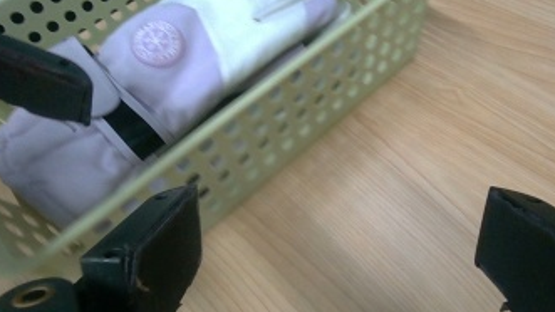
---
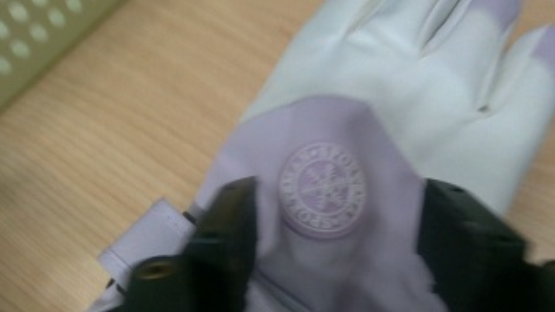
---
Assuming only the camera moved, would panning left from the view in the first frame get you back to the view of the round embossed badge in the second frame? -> yes
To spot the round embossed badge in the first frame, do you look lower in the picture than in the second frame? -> no
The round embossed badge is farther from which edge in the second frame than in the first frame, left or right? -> left
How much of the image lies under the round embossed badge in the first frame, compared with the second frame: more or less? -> more
